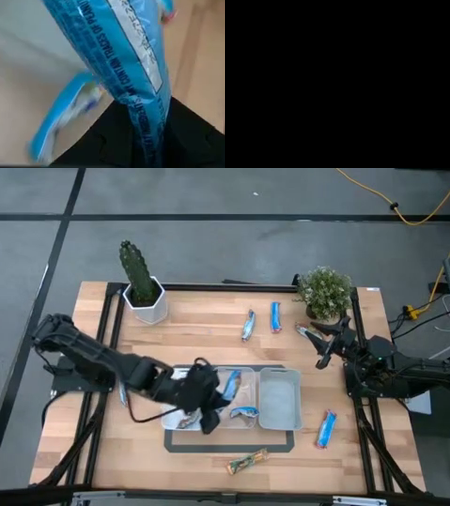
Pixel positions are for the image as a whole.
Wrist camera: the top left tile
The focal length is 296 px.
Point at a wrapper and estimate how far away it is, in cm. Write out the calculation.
Position in the image: (146, 115)
Endpoints: (73, 47), (157, 9)
Apparent size = √((157 − 73)² + (47 − 9)²) = 92 px
True size ≈ 2.5 cm
Depth = focal length × true size ÷ apparent size = 296 × 2.5 ÷ 92 = 8.0 cm
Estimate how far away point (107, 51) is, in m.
0.077
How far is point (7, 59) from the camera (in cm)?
36.3
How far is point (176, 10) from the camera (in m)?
0.508
